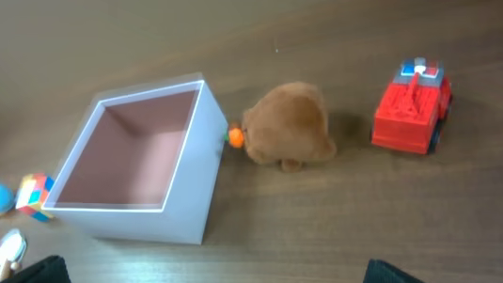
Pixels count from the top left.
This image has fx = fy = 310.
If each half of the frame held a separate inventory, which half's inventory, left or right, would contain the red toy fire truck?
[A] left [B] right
[B]
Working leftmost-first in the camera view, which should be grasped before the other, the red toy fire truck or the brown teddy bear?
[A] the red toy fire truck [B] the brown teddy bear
[B]
